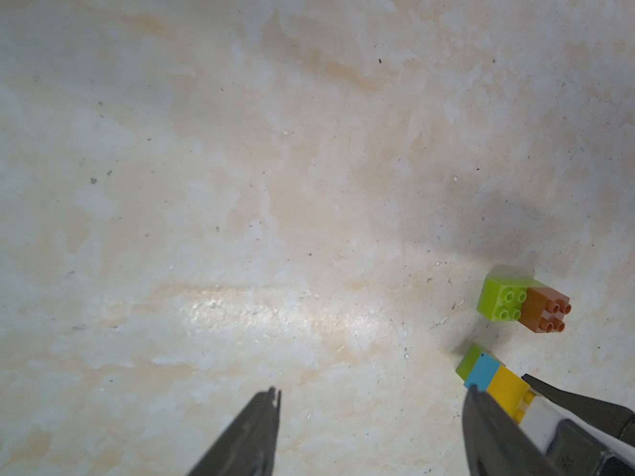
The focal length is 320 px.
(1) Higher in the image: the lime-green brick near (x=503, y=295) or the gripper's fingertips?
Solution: The lime-green brick near (x=503, y=295).
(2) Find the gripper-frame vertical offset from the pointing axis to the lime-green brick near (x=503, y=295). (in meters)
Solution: Down: 0.089 m.
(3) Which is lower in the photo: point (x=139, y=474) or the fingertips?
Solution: Point (x=139, y=474).
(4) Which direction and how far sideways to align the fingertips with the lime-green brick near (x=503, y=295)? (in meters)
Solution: Right: 0.119 m.
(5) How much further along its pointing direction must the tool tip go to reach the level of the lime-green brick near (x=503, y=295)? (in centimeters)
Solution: 15.1 cm.
